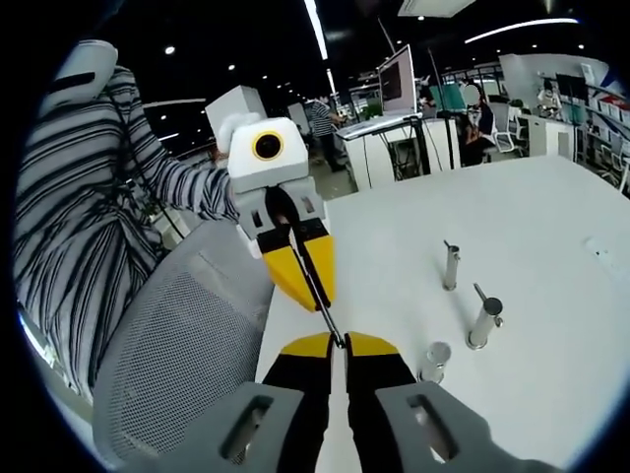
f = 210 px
the surface at (322, 107) distance from the surface at (364, 225) = 332.2 cm
depth offset the surface at (348, 187) relative to the surface at (268, 293) = 252.8 cm
more distant: the surface at (262, 147) or the surface at (322, 107) = the surface at (322, 107)
the surface at (181, 329) camera distance = 19.8 cm
measured depth of the surface at (364, 225) = 42.4 cm
true distance the surface at (243, 158) to the surface at (268, 293) = 25.4 cm
